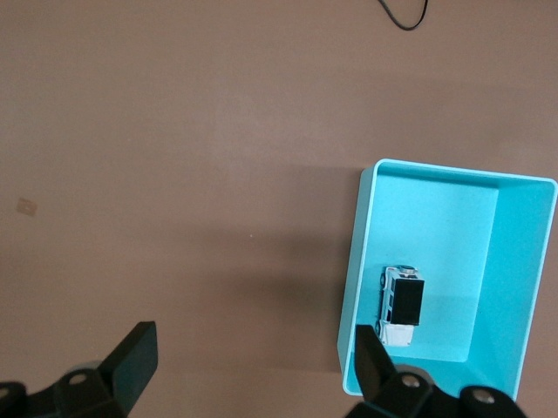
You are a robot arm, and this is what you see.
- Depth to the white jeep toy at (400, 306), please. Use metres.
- 0.495 m.
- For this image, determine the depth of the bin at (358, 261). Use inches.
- 18.0 in.
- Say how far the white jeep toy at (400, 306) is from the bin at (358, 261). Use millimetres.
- 109 mm.
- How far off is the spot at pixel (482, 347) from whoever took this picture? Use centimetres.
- 52.6 cm.
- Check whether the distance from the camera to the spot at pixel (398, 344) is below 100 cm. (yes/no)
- Yes.
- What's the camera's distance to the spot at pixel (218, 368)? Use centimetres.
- 55.6 cm.
